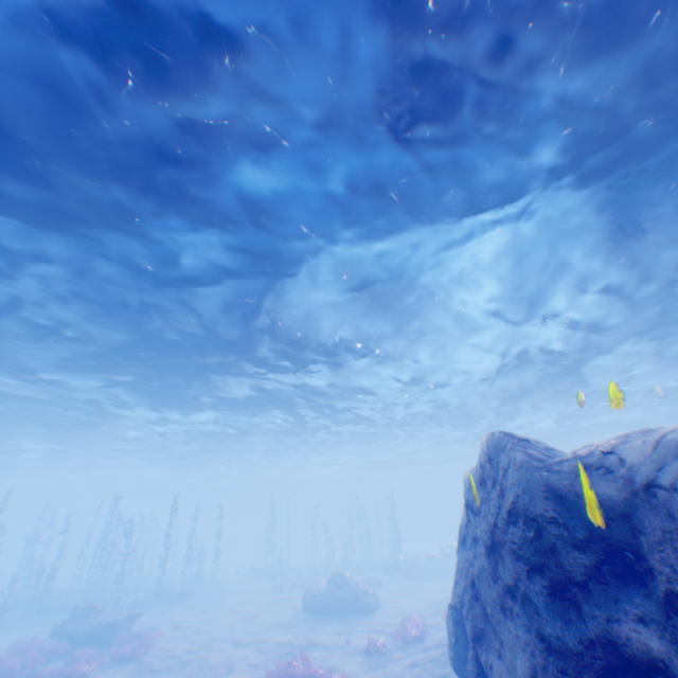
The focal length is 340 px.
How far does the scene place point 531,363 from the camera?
18.8 meters

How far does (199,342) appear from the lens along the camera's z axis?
50.2 feet

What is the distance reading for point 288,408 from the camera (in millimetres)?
24797

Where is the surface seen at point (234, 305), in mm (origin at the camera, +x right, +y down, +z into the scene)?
(-3934, -1258, 12781)

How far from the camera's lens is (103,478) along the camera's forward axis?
187 ft

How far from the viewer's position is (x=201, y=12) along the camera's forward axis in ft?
17.7

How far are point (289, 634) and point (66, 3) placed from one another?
82.4 ft

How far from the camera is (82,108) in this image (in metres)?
6.59

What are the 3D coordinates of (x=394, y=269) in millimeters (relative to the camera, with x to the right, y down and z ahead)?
(1841, -2296, 11219)

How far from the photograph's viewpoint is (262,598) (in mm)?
27359

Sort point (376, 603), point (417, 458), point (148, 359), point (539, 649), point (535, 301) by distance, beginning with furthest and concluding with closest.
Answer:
point (417, 458), point (376, 603), point (148, 359), point (535, 301), point (539, 649)

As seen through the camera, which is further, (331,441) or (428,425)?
(331,441)

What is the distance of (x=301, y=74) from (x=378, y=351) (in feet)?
39.8

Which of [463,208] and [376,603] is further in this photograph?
[376,603]

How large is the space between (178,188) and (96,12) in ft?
10.6

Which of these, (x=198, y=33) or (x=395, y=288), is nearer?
(x=198, y=33)

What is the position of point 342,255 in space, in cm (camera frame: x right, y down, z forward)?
(12, -259, 1055)

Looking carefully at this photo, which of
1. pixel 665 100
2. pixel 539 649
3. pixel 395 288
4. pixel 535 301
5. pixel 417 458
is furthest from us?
pixel 417 458

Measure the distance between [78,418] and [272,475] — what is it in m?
40.8

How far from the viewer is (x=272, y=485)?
7956cm

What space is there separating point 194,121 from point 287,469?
180 ft

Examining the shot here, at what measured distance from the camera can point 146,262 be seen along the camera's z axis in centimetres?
1051

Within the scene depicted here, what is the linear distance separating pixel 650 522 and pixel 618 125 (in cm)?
780
